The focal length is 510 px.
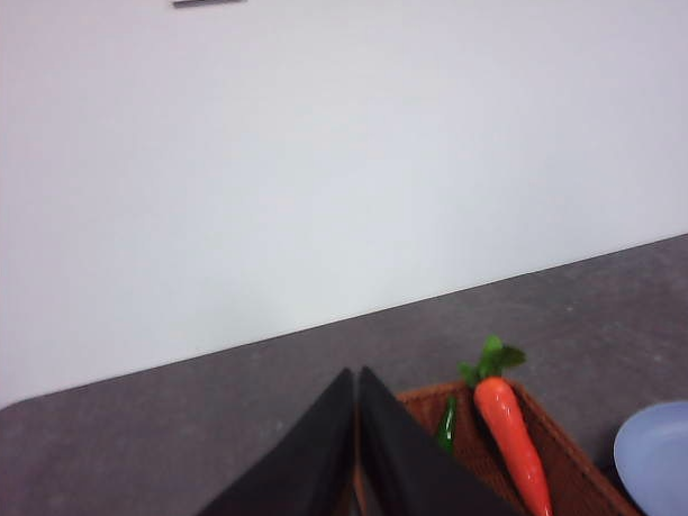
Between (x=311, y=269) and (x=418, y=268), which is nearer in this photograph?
(x=311, y=269)

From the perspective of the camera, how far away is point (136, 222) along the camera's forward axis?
687mm

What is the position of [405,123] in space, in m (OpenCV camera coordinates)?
(0.089, -0.196, 0.739)

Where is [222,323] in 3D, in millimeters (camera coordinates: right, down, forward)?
(-183, 98, 773)

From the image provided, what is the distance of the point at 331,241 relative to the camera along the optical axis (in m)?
0.77

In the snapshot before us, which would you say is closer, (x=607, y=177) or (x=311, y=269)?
(x=311, y=269)

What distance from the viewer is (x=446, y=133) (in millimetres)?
763

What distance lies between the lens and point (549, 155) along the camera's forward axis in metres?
0.83

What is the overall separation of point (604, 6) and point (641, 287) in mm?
438

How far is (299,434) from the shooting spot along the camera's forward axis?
8.9 centimetres

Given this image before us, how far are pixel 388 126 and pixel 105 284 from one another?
45.0 centimetres

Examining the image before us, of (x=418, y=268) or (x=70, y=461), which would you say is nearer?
(x=70, y=461)

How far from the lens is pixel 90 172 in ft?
2.14

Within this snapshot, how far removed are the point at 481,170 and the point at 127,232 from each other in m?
0.53

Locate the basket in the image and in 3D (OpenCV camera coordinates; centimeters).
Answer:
(551, 462), at (18.9, 18.7, 46.2)

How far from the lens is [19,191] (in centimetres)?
63.8

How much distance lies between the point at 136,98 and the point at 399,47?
1.143 feet

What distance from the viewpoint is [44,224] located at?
2.160ft
